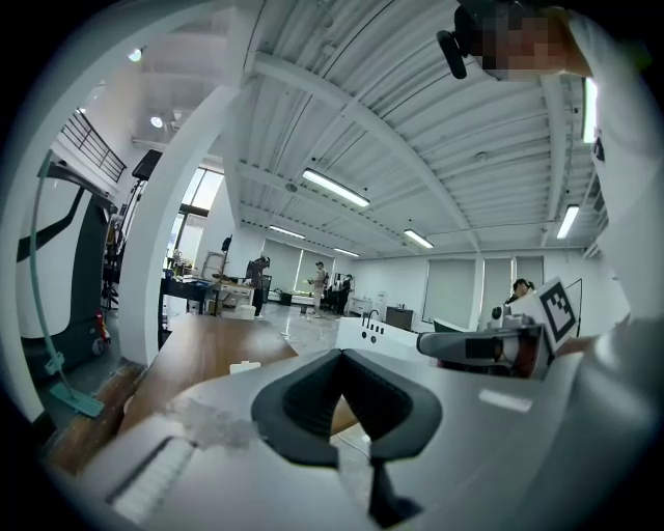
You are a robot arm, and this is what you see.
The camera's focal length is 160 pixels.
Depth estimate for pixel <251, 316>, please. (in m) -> roughly 2.677m
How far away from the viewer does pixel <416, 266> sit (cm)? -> roughly 466.3cm
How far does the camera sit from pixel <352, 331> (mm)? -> roughly 2505mm
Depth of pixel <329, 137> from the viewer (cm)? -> roughly 161.0cm
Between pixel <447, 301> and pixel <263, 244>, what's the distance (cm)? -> roughly 624.9cm
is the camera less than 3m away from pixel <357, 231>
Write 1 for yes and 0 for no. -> 0
